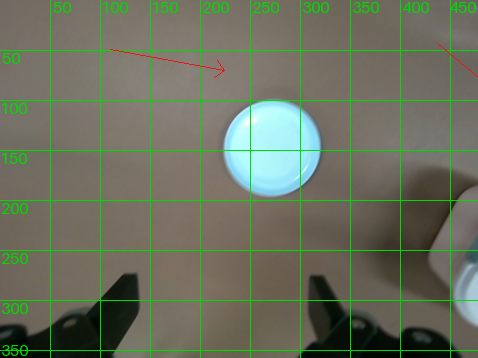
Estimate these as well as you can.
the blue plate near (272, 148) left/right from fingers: 0.07 meters right
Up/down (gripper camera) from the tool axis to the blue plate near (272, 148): up
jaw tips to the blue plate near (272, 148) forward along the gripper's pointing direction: 0.42 meters
